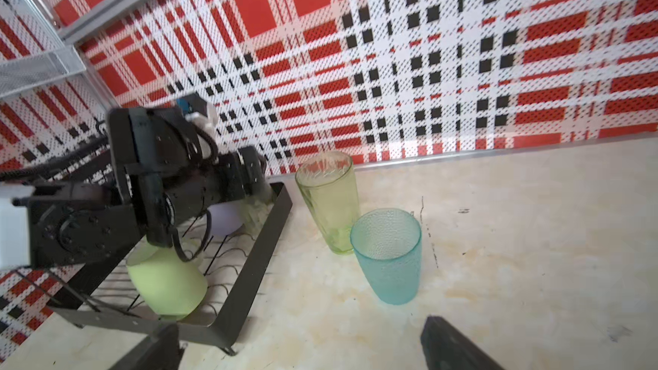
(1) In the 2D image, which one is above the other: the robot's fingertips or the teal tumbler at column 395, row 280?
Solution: the teal tumbler at column 395, row 280
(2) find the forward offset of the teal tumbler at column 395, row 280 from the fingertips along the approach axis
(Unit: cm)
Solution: 15.3cm
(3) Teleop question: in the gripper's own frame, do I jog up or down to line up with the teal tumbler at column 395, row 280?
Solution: down
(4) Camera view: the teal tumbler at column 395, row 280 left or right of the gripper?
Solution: right
